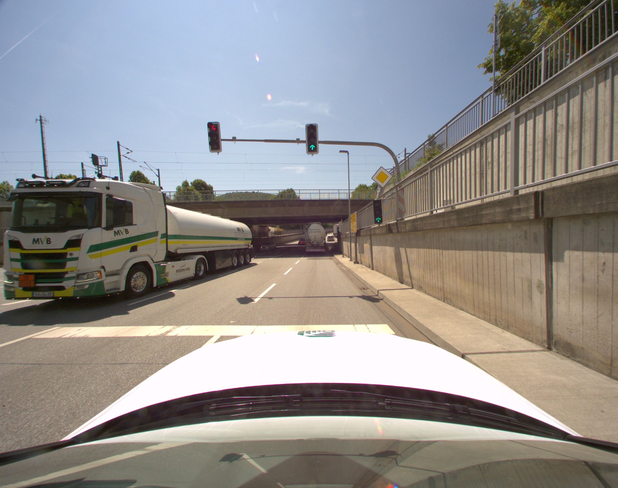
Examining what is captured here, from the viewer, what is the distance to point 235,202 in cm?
2627

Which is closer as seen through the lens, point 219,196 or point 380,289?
point 380,289

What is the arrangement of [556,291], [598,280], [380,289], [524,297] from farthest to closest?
[380,289], [524,297], [556,291], [598,280]

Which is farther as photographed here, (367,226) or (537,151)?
(367,226)

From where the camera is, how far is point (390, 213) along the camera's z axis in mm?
8943

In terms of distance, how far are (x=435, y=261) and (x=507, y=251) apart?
2.21 meters

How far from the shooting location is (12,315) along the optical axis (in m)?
5.74

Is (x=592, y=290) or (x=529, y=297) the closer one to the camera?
(x=592, y=290)

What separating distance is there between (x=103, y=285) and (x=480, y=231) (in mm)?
8969

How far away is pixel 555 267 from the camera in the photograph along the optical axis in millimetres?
2755

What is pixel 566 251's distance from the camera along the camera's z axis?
263 cm

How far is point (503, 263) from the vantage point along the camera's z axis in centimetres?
350

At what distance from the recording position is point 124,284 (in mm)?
6472

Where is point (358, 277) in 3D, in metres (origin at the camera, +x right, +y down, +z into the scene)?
(2.01, 1.51, 10.16)

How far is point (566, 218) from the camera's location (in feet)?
8.48

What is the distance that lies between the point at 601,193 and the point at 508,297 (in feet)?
5.91

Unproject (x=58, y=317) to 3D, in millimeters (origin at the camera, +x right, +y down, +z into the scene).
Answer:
(-5988, 1734, 5425)

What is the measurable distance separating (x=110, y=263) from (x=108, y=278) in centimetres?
43

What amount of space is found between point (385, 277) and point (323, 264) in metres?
8.06

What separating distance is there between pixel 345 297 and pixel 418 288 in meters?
2.09

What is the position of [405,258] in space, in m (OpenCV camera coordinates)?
(2.97, 0.52, 7.46)

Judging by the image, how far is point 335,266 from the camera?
52.9ft

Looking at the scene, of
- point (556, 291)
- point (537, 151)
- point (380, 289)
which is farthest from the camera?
point (380, 289)
